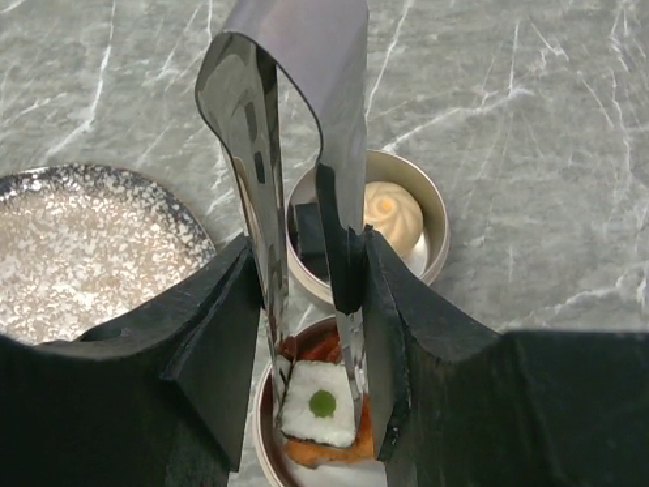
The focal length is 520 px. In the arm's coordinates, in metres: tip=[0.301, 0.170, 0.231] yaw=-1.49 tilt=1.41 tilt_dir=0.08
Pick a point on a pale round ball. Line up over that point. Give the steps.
Pale round ball: pixel (388, 210)
Spot straight below the gripper: (311, 242)
Offset right in the image ≈ 0.039 m
Offset up in the image ≈ 0.103 m
Image right, in the arm's axes = (cos(yaw), sin(yaw)) = (cos(-1.49), sin(-1.49)) = (0.081, -0.997)
Image up, in the arm's axes = (-sin(yaw), cos(yaw)) = (0.997, 0.081)
Move = offset right × image right + offset up × image up = 0.039 × (0.081, -0.997) + 0.103 × (0.997, 0.081) = (0.106, -0.031) m
New position = tip + move = (0.301, 0.170) + (0.106, -0.031) = (0.407, 0.139) m
Length of the move = √(0.106² + (-0.031)²) = 0.110 m
Lined up already (within 0.02 m)? 0.110 ≥ 0.02, so no
